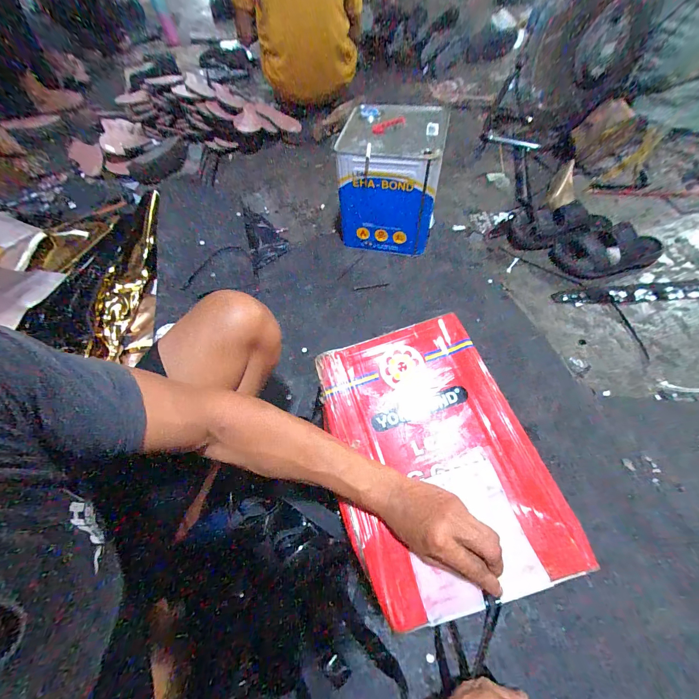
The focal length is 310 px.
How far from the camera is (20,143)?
3.800 feet

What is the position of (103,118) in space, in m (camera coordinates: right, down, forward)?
(-1.003, -0.942, 1.248)

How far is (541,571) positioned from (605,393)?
1.599ft

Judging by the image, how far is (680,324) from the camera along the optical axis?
0.71 metres

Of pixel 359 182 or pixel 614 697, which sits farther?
pixel 359 182

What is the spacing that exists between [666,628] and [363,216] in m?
0.94

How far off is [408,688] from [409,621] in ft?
0.84

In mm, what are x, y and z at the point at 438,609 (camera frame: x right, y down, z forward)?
(94, 273, 321)

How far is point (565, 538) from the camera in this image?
339 millimetres

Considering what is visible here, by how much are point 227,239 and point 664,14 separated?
4.594 ft

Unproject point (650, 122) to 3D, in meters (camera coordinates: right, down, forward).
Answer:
(1.051, -0.791, 1.066)

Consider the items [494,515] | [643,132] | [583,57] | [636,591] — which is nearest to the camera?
[494,515]

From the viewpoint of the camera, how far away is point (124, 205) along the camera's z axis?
1058 mm

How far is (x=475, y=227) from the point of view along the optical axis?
0.89 meters

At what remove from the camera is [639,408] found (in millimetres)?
630

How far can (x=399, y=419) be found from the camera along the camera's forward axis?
1.451ft

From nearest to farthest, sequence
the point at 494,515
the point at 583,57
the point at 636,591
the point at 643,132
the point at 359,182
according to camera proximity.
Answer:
the point at 494,515, the point at 636,591, the point at 359,182, the point at 583,57, the point at 643,132

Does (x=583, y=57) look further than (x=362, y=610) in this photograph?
Yes

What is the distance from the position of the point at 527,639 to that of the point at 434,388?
40.7 centimetres

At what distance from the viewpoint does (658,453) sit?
583 mm

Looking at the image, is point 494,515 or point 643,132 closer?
point 494,515

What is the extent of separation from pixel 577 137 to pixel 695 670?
3.983ft

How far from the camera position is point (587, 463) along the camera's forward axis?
22.26 inches
